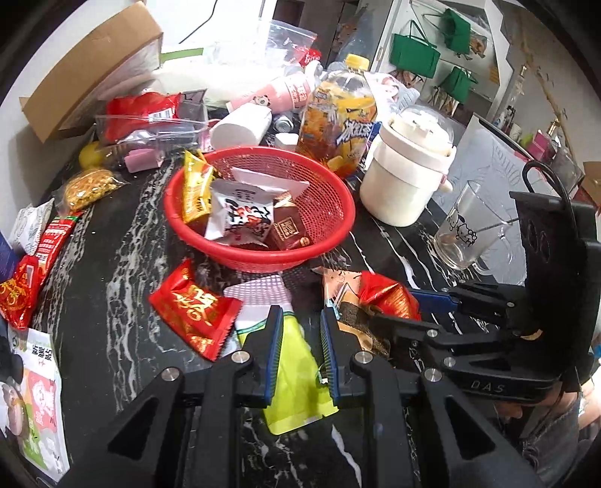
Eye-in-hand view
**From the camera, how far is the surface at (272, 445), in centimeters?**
~12.0 cm

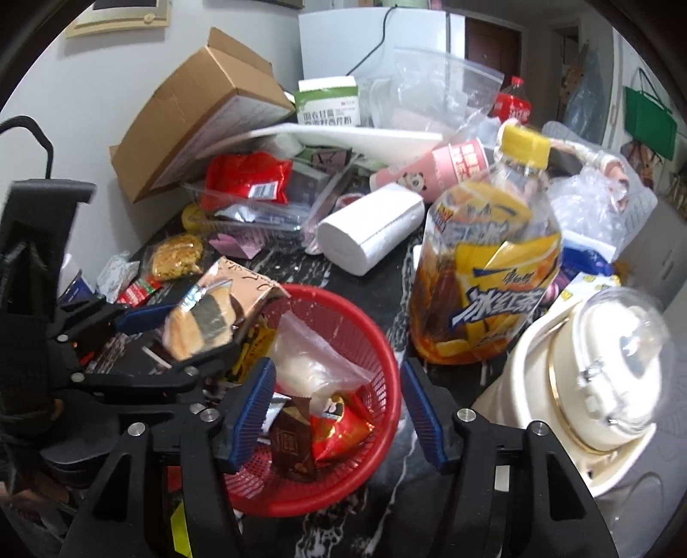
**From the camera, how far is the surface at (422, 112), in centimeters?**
~34.9 cm

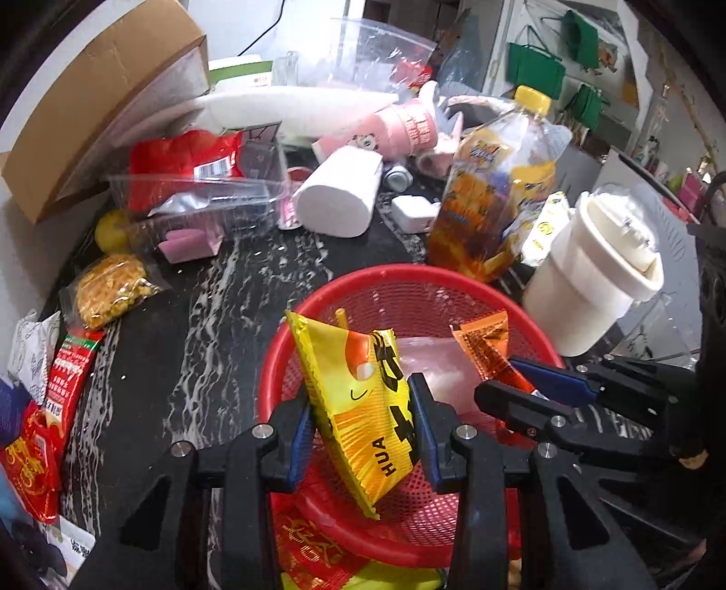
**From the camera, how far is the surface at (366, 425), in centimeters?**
~9.1 cm

